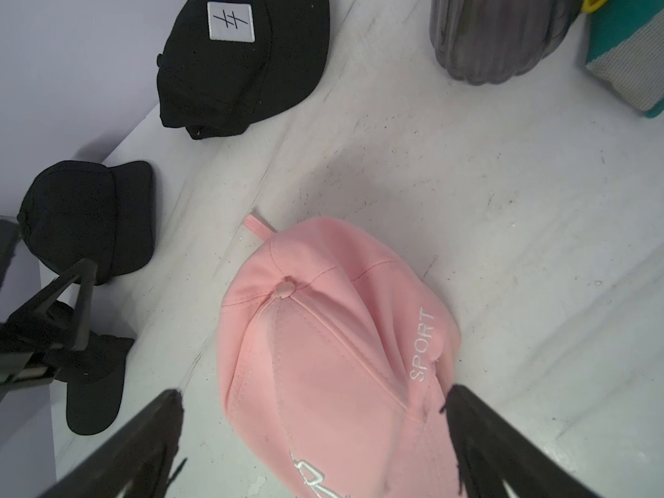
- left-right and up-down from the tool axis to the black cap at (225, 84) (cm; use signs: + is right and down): [-10, -10]
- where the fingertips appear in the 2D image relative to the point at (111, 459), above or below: above
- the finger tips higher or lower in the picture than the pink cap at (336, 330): lower
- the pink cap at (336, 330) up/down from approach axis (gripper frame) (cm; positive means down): 3
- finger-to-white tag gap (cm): 38
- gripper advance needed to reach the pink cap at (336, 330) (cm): 7
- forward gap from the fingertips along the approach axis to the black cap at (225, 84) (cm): 31
